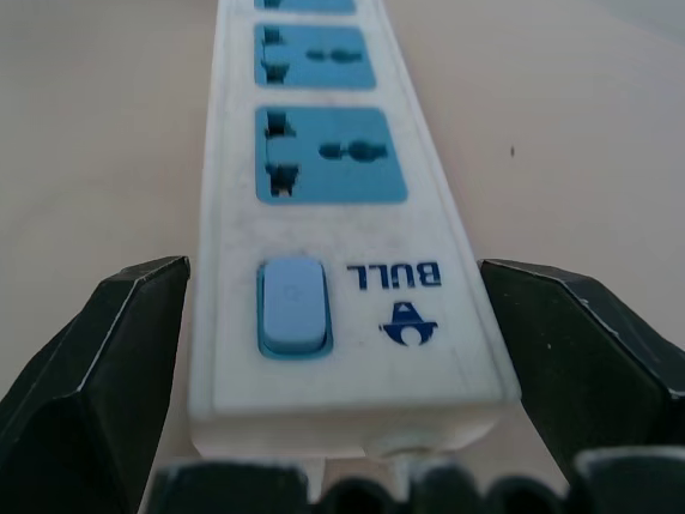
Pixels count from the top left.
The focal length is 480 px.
The blue switch near (295,319): how wide? 1.2 centimetres
The blue switch near (295,319), length end to end? 1.8 centimetres
how far away is the blue switch near (295,319) from the camera in this shot 8.0 centimetres
